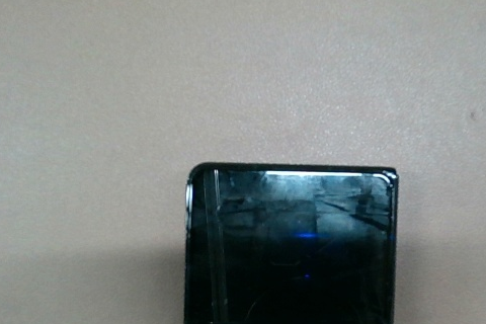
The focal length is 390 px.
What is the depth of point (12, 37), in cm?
13.6
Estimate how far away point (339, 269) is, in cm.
12.5
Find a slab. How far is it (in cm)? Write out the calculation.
Pixel: (289, 276)
Edge pixels: (184, 310), (393, 314)
Size in the image = √((393 − 184)² + (314 − 310)²) = 209 px
Actual size ≈ 6.7 cm
Depth = focal length × actual size / size in the image = 390 × 6.7 / 209 = 12.5 cm
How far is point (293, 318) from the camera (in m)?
0.125
